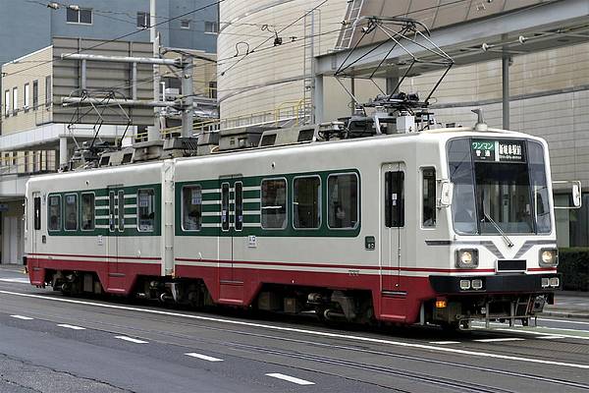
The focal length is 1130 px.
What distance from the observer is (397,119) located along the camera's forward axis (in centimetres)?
1767

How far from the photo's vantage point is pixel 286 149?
1923 centimetres

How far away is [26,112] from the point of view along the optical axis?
58.2 meters

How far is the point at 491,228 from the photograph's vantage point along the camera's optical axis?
1645cm

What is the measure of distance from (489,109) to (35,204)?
45.7ft

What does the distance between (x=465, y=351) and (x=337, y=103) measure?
24480 mm

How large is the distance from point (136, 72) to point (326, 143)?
895 inches

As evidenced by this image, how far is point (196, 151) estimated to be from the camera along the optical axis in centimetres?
2272

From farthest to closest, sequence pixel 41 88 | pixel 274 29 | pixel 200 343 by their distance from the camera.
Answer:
pixel 41 88 → pixel 274 29 → pixel 200 343

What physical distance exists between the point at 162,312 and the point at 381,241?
6674 millimetres

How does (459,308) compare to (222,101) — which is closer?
(459,308)

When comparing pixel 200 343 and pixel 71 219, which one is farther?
pixel 71 219

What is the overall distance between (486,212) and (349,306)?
9.26 ft

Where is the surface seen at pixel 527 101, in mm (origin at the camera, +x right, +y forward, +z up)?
(6817, 33125, 2770)

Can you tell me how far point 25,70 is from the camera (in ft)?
188

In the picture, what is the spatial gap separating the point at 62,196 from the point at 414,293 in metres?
13.1

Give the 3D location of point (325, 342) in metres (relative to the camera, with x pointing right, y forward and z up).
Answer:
(0.44, 16.28, -2.09)

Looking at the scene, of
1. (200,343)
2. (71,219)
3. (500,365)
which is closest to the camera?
(500,365)

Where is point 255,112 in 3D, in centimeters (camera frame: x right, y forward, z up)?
(-154, 4497, 333)

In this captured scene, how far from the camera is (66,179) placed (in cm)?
2698

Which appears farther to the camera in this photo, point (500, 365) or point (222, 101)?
point (222, 101)

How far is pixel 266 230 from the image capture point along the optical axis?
19.6m

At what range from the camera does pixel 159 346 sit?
1587cm
